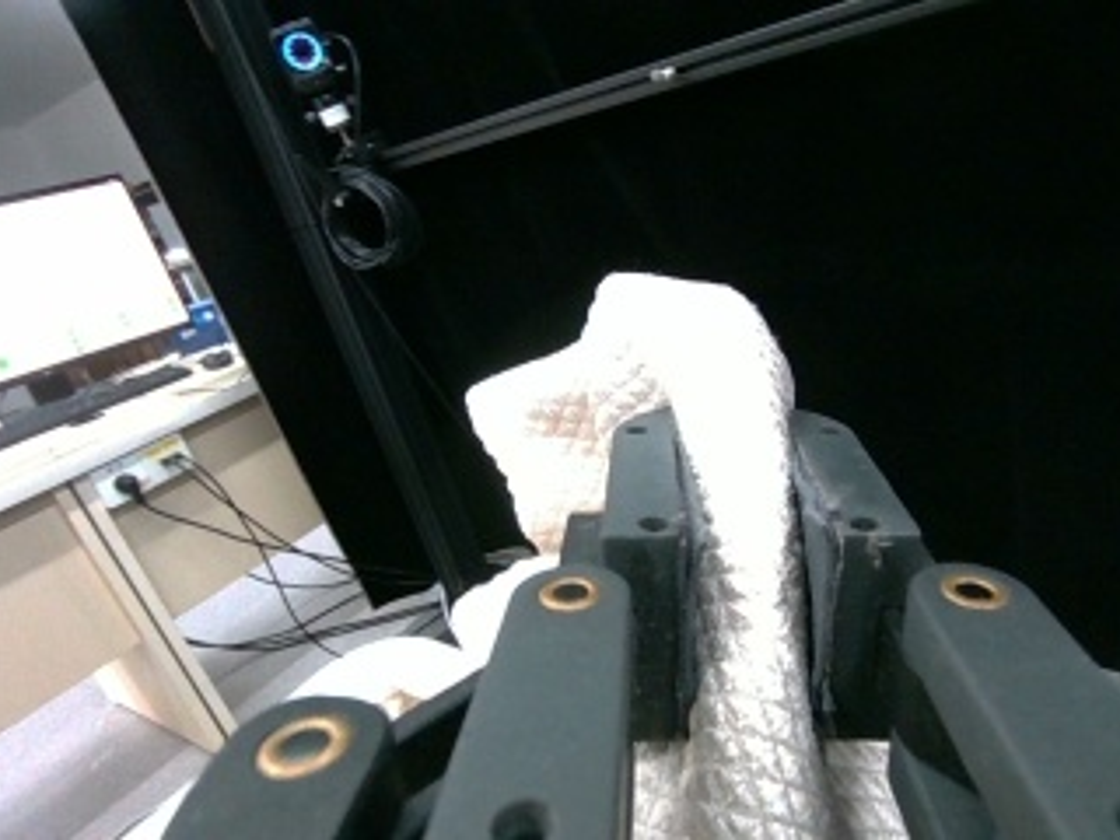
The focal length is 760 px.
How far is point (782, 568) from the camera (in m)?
0.089
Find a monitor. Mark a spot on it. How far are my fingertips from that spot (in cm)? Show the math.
Where the fingertips would meet: at (732, 470), depth: about 11.4 cm
Monitor: at (54, 288), depth: about 159.4 cm
Ahead = object depth - fingertip depth = 159.4 - 11.4 = 148.0 cm
Right of the fingertips: about -130.8 cm
Down from the fingertips: about -28.7 cm
Distance = sqrt(ahead^2 + right^2 + down^2) = sqrt(148.0^2 + (-130.8)^2 + (-28.7)^2) = 199.6 cm
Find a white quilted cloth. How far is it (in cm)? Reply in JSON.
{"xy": [754, 743], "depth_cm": 8.1}
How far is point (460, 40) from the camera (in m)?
1.105
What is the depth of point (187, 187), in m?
1.234
